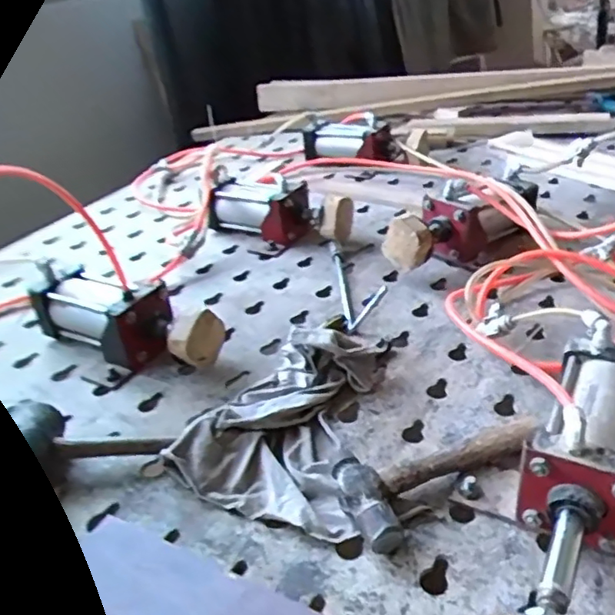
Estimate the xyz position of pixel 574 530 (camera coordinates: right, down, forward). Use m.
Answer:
(0.233, 0.195, 0.532)

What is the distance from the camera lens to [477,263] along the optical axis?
3.509 ft

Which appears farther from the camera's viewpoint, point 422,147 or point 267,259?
point 422,147

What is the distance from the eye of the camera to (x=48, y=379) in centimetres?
91.5

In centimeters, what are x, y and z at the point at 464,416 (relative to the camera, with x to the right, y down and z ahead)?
(19.6, 13.6, 76.1)

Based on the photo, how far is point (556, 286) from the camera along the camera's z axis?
3.257 ft

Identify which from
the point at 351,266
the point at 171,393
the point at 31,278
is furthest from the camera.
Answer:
the point at 31,278

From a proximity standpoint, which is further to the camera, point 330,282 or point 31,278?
point 31,278

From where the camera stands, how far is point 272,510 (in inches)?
25.94

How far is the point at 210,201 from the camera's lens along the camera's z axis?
1254 millimetres

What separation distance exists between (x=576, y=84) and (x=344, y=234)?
104.2cm

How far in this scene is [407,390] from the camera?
2.655 ft

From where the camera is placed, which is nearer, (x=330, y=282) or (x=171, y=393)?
(x=171, y=393)

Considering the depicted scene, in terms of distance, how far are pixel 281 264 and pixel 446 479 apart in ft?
1.96

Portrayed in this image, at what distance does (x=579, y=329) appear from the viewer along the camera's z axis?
2.869ft

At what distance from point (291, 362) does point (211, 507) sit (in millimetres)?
230

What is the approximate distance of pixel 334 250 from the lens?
3.765ft

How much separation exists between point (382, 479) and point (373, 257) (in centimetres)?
57.2

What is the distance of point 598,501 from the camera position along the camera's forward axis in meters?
0.55

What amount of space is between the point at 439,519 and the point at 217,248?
2.477 ft

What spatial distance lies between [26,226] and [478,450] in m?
1.25

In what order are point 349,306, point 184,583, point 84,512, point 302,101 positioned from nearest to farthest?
point 184,583 → point 84,512 → point 349,306 → point 302,101

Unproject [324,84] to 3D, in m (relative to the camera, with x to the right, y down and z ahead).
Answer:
(0.057, -0.733, 2.004)
